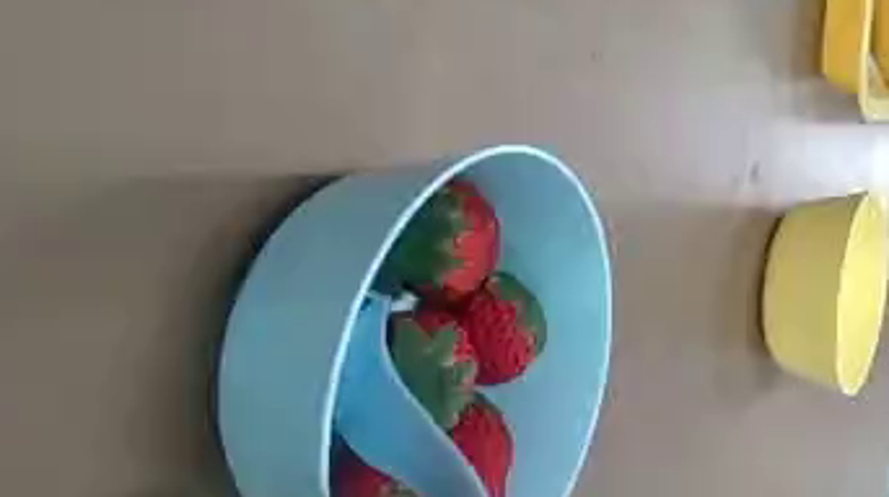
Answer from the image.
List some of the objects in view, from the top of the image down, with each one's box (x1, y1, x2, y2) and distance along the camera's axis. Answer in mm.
- red strawberry: [381, 179, 500, 303], 248 mm
- yellow cup: [762, 194, 889, 393], 530 mm
- red strawberry: [461, 272, 547, 383], 271 mm
- red strawberry: [389, 305, 477, 430], 240 mm

